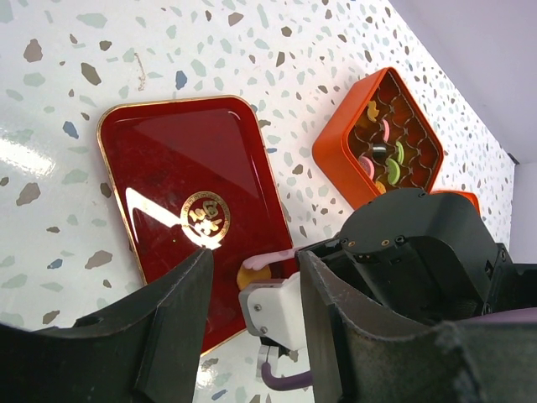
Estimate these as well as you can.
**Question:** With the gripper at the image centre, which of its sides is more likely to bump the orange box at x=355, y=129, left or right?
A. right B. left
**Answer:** A. right

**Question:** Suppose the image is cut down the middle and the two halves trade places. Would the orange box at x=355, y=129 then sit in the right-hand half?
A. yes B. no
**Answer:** B. no

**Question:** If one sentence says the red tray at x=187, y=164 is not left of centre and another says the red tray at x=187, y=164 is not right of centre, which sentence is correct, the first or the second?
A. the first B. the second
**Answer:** B. the second

